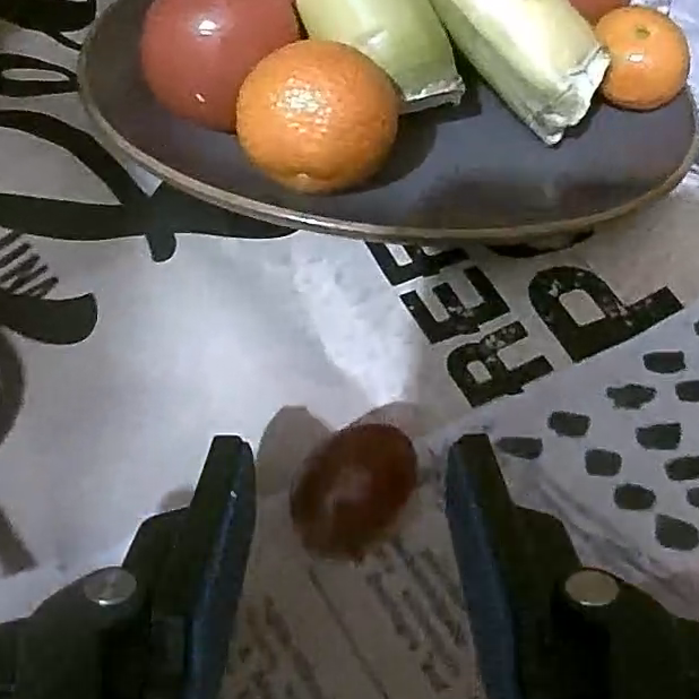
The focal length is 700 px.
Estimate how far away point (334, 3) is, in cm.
16.6
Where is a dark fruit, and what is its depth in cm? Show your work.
Location: (350, 497)
Edge pixels: (320, 556), (384, 424)
Size in the image = √((384 - 320)² + (556 - 424)²) = 147 px
True size ≈ 2.7 cm
Depth = focal length · true size / size in the image = 700 · 2.7 / 147 = 12.9 cm
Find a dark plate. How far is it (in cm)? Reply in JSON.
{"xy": [463, 174], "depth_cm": 18.4}
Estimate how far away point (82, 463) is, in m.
0.131
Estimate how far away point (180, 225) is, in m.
0.172
